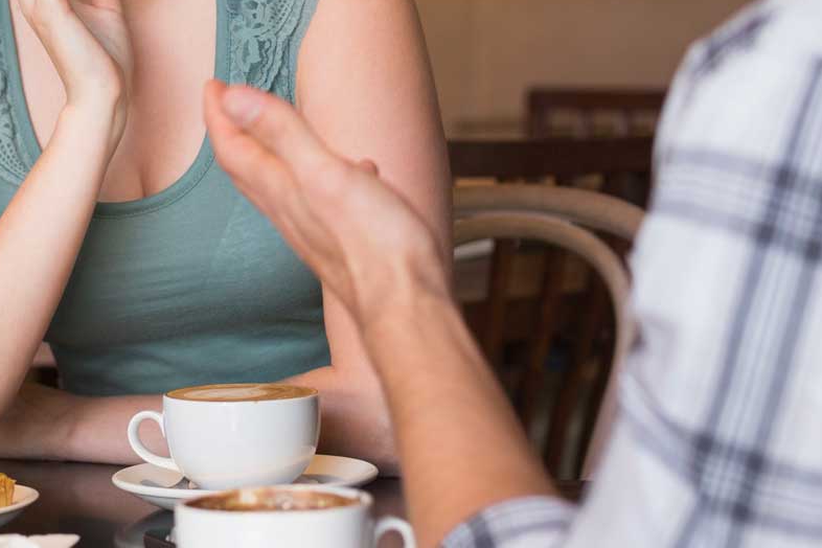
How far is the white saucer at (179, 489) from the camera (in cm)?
120.5
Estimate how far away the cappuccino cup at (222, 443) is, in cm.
114.6
